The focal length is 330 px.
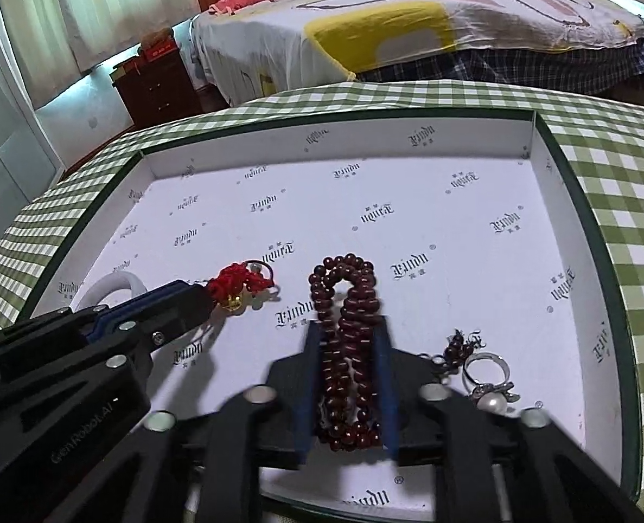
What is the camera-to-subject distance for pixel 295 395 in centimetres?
8.3

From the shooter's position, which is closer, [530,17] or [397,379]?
[397,379]

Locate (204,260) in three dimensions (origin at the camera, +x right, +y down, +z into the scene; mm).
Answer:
(-72, 0, 197)

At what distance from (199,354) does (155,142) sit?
31.9 centimetres

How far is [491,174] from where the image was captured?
185mm

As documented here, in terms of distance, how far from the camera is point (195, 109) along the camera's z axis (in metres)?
1.885

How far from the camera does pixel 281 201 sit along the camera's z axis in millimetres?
215

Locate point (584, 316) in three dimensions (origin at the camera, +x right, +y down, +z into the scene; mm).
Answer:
(108, 25, 106)

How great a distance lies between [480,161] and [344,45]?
274mm

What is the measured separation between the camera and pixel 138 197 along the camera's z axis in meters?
0.276

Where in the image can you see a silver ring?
(486, 367)

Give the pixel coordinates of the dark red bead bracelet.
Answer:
(344, 294)

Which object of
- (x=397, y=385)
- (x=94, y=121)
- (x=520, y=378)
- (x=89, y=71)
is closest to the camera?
(x=397, y=385)

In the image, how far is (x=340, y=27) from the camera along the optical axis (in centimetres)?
34.5

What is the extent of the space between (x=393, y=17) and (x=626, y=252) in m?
0.402

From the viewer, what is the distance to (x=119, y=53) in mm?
1626

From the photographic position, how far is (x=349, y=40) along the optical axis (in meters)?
0.354

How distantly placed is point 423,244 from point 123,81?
2.154 m

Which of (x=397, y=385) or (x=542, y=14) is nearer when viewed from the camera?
(x=397, y=385)
